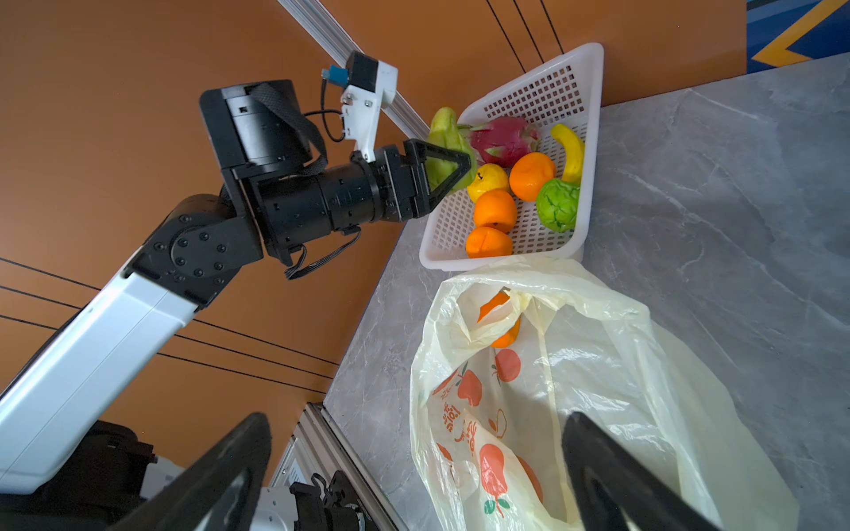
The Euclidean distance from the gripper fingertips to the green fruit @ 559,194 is 40.6 cm.
